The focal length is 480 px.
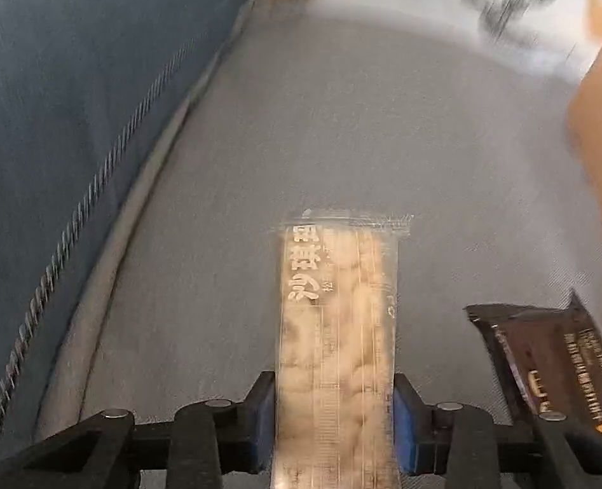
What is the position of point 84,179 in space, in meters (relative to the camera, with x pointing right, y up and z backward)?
(-0.105, 0.032, -0.212)

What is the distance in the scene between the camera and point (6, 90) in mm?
152

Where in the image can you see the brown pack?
[560,354]

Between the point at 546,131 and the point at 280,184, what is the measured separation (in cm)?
22.9

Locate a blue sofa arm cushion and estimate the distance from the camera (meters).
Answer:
(1,112), 0.150 meters

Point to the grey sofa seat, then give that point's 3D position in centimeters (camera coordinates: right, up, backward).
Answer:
(351, 131), at (3.5, 8.0, -32.7)

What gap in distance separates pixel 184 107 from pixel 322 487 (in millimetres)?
287

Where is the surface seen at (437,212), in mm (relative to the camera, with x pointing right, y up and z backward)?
(86, 21, -289)

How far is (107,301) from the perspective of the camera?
23.8cm

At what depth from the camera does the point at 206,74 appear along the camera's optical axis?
1.203 feet

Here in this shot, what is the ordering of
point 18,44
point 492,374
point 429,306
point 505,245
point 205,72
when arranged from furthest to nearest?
point 205,72 → point 505,245 → point 429,306 → point 492,374 → point 18,44

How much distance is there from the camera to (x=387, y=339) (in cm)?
14.1

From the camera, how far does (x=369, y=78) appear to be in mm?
363

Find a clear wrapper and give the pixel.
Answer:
(338,329)

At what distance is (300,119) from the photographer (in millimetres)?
334

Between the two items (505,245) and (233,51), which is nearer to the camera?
(505,245)

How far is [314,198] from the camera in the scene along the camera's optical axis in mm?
290

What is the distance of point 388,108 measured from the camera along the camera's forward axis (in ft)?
1.131

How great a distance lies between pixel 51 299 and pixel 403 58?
13.18 inches

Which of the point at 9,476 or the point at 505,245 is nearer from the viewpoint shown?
the point at 9,476

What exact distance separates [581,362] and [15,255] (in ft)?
0.725
